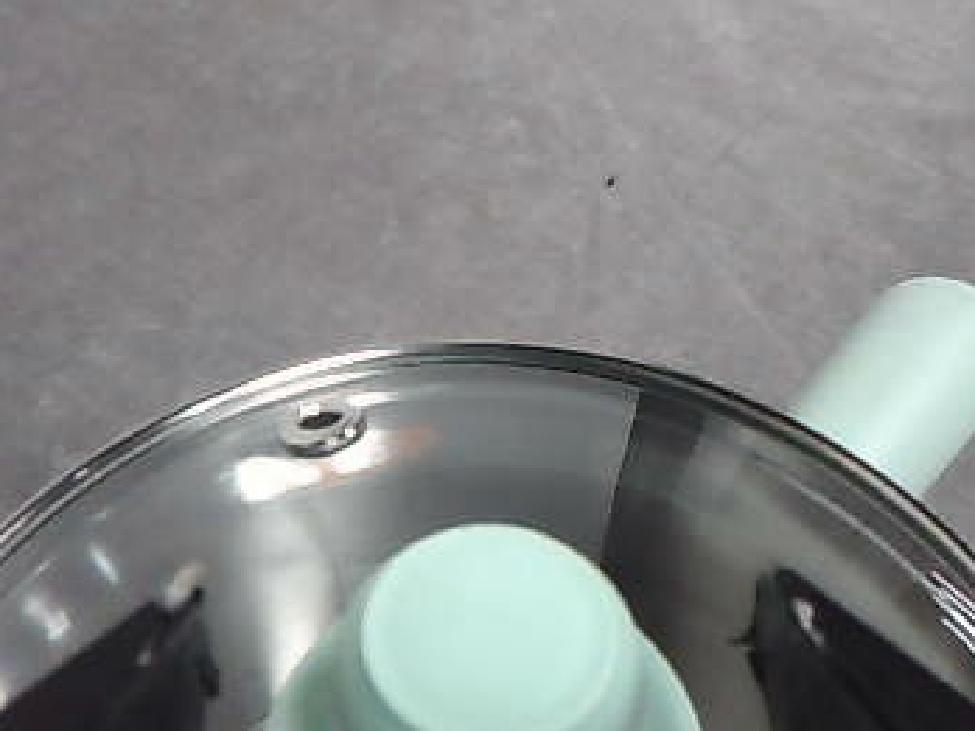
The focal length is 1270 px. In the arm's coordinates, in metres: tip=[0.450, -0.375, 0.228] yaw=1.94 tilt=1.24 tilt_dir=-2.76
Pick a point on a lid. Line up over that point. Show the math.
Lid: pixel (281, 485)
Spot straight below the gripper: (498, 646)
Gap right in the image ≈ -0.036 m
Gap up in the image ≈ 0.064 m
Image right, in the arm's axes = (cos(yaw), sin(yaw)) = (cos(1.94), sin(1.94)) = (-0.361, 0.933)
Image up, in the arm's axes = (-sin(yaw), cos(yaw)) = (-0.933, -0.361)
Move = gap right × image right + gap up × image up = -0.036 × (-0.361, 0.933) + 0.064 × (-0.933, -0.361) = (-0.047, -0.057) m
Target = tip + move = (0.450, -0.375) + (-0.047, -0.057) = (0.403, -0.432) m
Distance to move = √((-0.047)² + (-0.057)²) = 0.074 m
Lined up before the move (within 0.02 m)? 0.074 ≥ 0.02, so no
